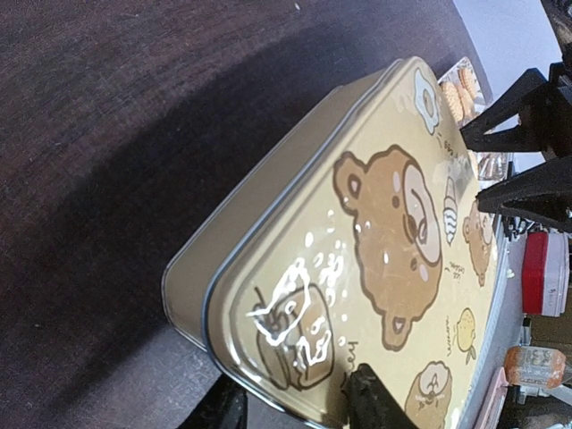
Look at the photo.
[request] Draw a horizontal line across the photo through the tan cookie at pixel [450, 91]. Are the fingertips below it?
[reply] Yes.
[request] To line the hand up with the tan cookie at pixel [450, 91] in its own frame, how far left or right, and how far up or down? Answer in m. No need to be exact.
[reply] Right by 0.17 meters, up by 0.10 meters.
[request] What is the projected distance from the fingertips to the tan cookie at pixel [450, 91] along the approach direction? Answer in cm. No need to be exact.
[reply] 26 centimeters.
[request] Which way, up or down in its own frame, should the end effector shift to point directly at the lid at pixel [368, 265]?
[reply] Up.
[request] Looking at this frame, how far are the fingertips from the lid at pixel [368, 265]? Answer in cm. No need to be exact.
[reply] 5 centimeters.
